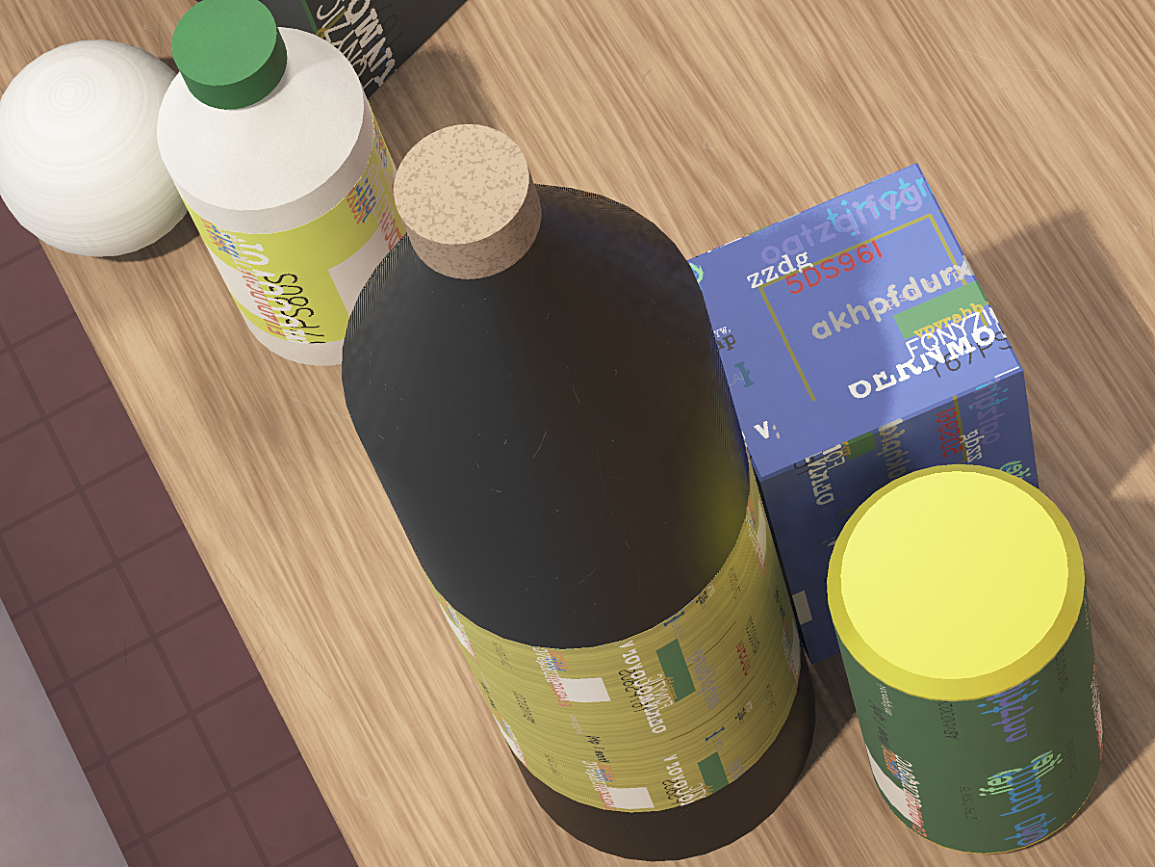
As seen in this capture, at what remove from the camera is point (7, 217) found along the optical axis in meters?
2.12

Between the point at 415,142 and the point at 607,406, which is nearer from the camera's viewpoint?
the point at 607,406

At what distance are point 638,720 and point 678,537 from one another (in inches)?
3.52

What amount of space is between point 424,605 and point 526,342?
29.2 centimetres

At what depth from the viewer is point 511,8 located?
1235 mm

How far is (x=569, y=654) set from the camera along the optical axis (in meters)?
0.97

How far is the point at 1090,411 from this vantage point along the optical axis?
3.738ft

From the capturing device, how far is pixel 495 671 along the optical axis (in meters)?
1.00

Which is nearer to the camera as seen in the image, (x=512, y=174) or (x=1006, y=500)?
(x=512, y=174)

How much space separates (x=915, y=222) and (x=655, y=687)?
14.7cm

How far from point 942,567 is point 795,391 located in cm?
6.4

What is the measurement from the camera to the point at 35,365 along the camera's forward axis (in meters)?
2.08

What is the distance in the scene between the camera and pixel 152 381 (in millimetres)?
1196

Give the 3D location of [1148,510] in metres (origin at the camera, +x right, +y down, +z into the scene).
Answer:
(0.165, 0.022, 1.123)

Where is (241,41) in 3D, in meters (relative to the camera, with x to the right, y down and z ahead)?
(-0.093, -0.109, 1.076)

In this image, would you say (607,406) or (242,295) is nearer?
(607,406)

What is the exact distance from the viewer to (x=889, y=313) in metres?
1.02
